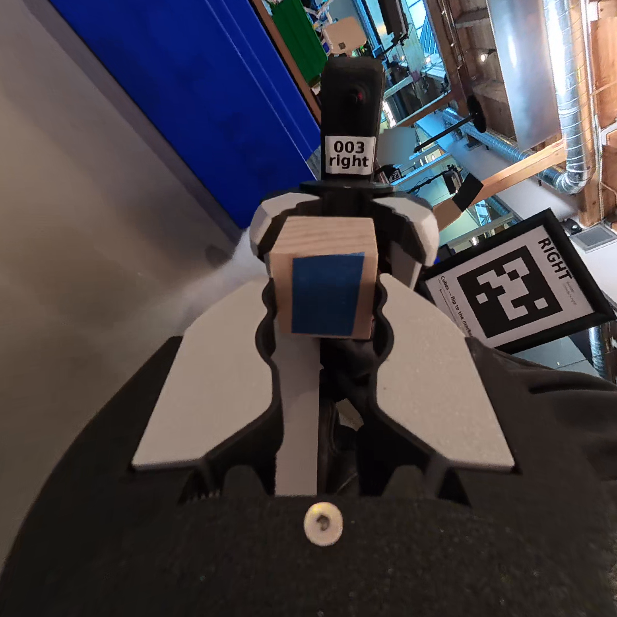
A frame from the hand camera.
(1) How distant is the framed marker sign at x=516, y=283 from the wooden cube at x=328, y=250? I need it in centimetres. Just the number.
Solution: 69.0
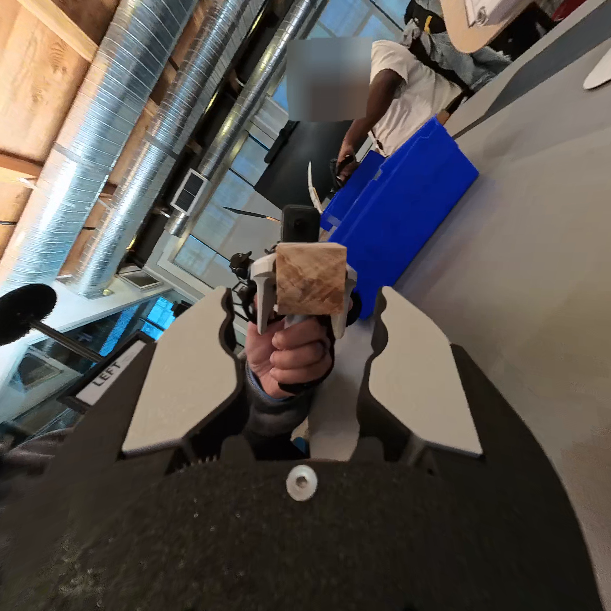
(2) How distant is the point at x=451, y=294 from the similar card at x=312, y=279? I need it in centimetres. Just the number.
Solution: 18.3
